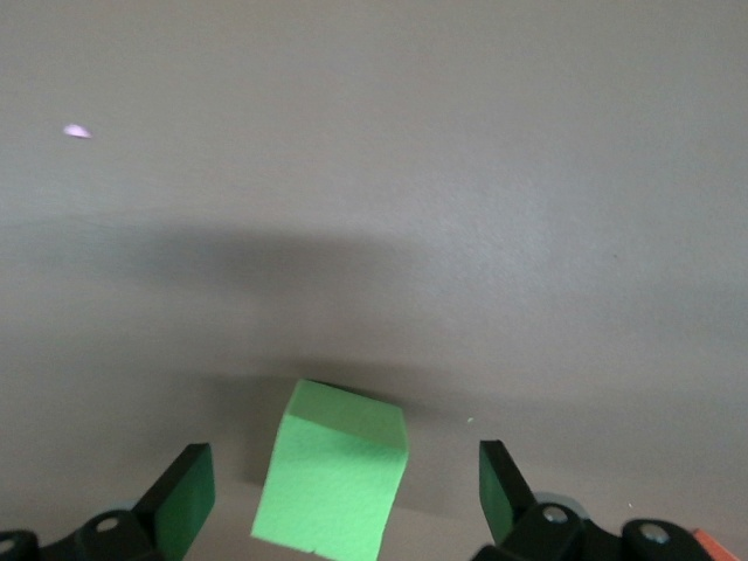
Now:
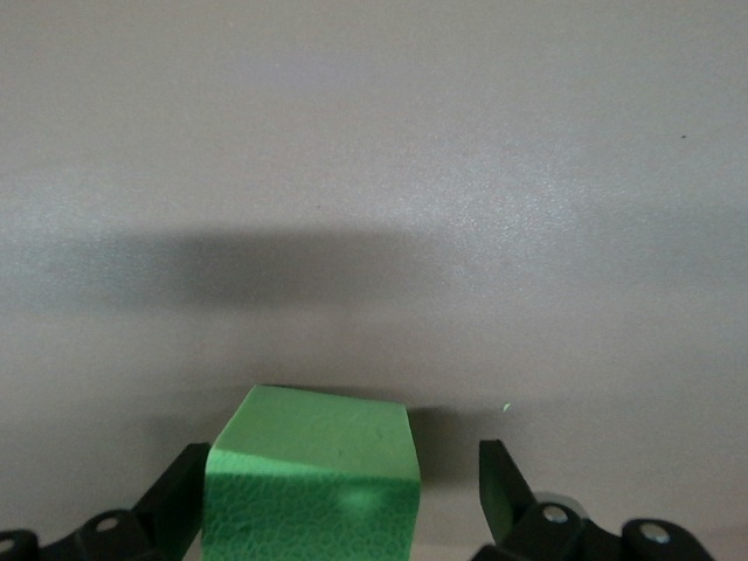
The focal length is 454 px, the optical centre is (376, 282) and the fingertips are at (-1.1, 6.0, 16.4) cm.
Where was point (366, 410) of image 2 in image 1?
[375, 406]
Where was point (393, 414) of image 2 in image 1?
[393, 411]
